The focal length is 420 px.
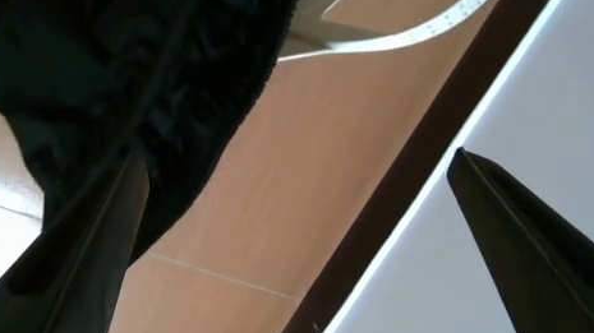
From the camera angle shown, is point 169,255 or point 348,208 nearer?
point 169,255

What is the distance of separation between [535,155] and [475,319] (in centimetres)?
24.5

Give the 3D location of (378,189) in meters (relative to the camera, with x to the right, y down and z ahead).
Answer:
(0.150, 0.043, 0.781)

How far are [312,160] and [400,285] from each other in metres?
0.257

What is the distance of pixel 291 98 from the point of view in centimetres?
65.1

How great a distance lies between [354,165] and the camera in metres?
0.740

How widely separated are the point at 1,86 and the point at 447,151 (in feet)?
2.126

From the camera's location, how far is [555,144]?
1.935ft

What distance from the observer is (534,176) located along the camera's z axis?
1.945 ft

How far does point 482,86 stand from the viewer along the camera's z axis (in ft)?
2.370

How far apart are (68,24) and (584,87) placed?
63.4cm

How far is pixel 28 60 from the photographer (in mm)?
216

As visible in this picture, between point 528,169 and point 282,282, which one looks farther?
point 282,282

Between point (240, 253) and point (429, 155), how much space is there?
375 mm

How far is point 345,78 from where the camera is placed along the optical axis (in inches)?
26.78

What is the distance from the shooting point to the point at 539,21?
685mm

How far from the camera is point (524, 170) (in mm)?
608

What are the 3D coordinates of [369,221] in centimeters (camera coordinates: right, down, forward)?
(13.4, 10.3, 78.0)

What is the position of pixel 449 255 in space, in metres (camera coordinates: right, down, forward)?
(0.234, 0.139, 0.652)

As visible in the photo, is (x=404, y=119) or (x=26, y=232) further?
(x=404, y=119)

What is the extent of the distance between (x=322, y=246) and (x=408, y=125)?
26.9 cm
